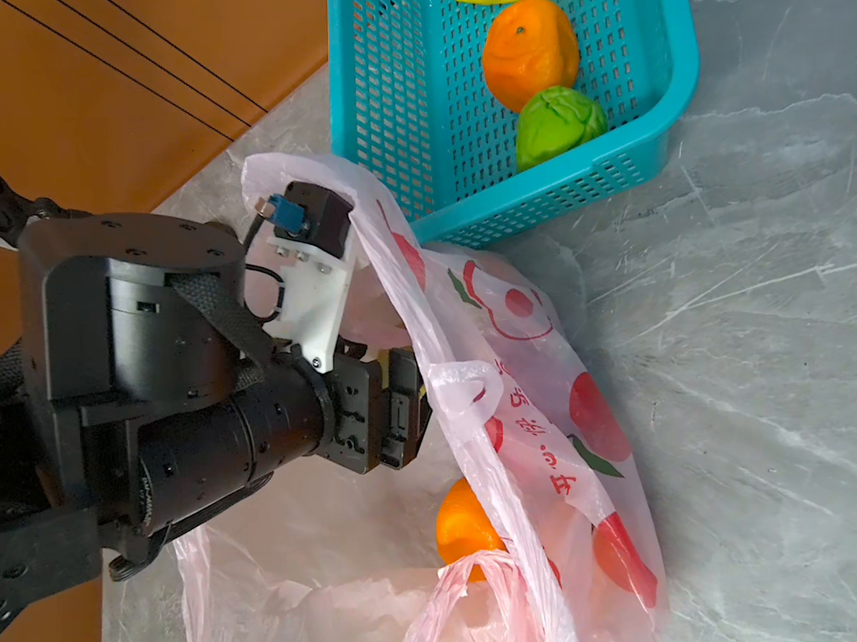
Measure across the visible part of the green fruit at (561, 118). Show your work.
True span: about 5.9 cm
Edges: (517, 139), (596, 102)
Span in pixels = sqrt((596 - 517)^2 + (139 - 102)^2) = 87 px
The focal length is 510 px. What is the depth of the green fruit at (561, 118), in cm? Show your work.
Depth = focal length * true span / span in pixels = 510 * 5.9 / 87 = 34.6 cm
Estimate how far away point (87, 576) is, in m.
0.194
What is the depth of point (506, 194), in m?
0.307
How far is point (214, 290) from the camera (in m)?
0.190
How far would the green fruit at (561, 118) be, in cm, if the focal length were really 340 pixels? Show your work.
Depth = focal length * true span / span in pixels = 340 * 5.9 / 87 = 23.1 cm
